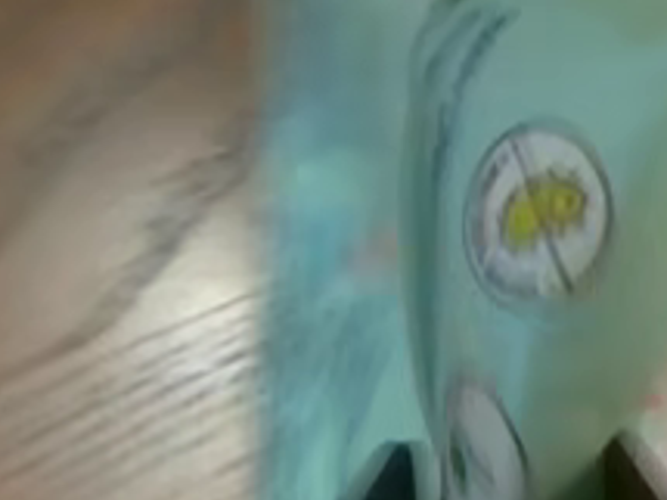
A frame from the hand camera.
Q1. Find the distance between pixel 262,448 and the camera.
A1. 0.188 metres

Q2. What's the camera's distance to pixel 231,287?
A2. 0.171 metres

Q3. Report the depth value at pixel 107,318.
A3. 0.174 metres

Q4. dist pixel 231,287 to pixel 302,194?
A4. 0.021 metres

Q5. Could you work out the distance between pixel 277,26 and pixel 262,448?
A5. 0.079 metres

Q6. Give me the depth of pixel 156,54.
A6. 0.151 metres

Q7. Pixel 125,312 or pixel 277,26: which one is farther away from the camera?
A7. Pixel 125,312

